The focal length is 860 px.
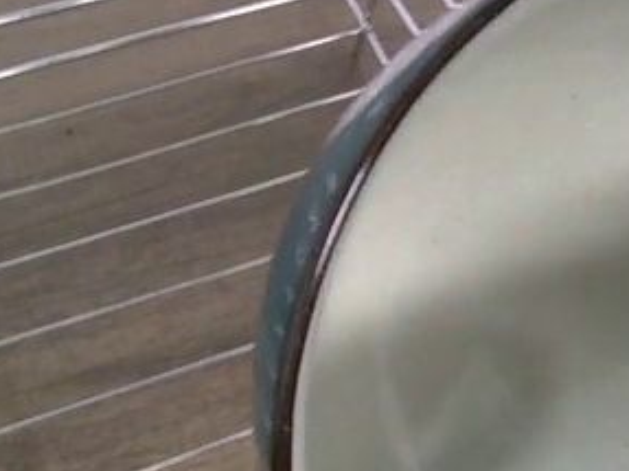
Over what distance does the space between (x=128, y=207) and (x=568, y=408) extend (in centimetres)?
24.6

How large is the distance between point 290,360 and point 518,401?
2.98 inches

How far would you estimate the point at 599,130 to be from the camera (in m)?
0.137

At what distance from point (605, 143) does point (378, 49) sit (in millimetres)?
272

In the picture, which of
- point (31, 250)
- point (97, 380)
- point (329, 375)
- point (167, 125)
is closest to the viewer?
point (329, 375)

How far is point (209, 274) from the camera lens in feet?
1.130

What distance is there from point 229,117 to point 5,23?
113 mm

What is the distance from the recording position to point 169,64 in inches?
15.63

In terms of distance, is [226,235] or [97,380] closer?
[97,380]

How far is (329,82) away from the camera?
0.393 metres

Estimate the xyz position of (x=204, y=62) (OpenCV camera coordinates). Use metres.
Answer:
(-0.049, -0.078, 0.398)

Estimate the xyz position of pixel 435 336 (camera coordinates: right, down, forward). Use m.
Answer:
(0.020, 0.017, 0.143)

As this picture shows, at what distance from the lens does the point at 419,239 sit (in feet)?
0.449

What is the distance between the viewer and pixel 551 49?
0.122 metres

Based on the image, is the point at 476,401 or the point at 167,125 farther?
the point at 167,125

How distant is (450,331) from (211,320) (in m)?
0.201

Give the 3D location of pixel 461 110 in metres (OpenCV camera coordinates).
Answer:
(0.022, -0.019, 0.127)

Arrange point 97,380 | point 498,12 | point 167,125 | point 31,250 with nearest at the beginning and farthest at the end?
point 498,12 → point 97,380 → point 31,250 → point 167,125

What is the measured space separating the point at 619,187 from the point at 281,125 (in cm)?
25.0

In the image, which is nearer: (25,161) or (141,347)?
(141,347)

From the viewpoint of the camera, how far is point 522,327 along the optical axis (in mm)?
149

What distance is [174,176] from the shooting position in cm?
36.7

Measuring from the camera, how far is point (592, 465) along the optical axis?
0.488ft
